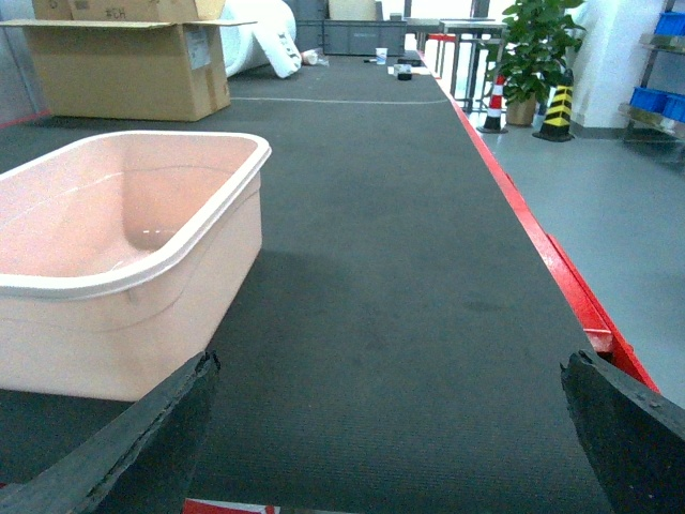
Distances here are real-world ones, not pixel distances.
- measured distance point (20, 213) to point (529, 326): 54 cm
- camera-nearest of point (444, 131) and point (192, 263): point (192, 263)
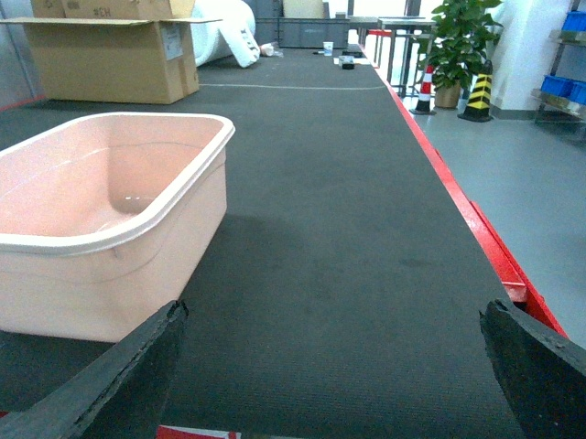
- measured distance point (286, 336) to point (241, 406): 8 cm
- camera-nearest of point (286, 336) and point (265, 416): point (265, 416)
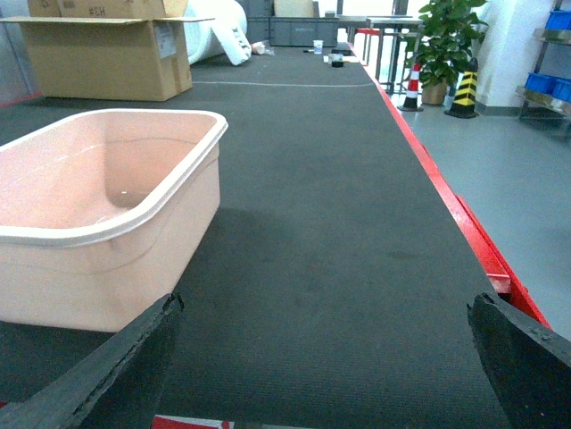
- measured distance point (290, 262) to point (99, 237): 26 cm
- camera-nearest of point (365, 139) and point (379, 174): point (379, 174)
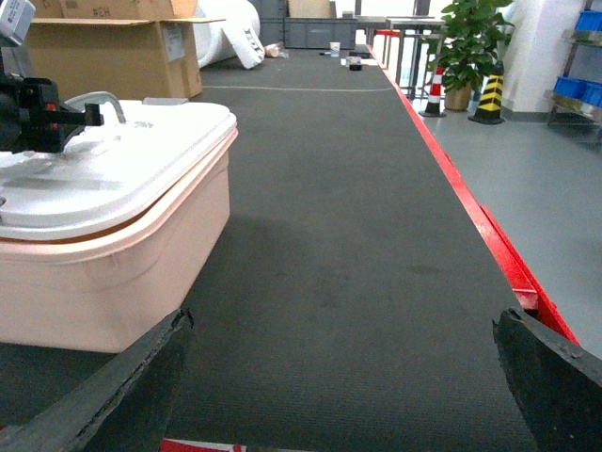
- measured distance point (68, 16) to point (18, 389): 125 cm
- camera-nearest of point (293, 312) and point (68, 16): point (293, 312)
